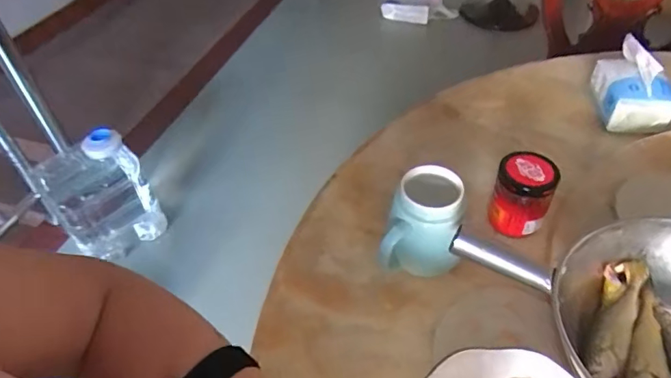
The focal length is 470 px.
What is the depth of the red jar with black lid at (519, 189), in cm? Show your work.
Endpoints: (536, 153), (508, 237)
Real span ≈ 10.9 cm
Span in the image = √((536 - 508)² + (237 - 153)²) = 89 px
Depth = focal length × real span / span in the image = 470 × 10.9 / 89 = 57.6 cm
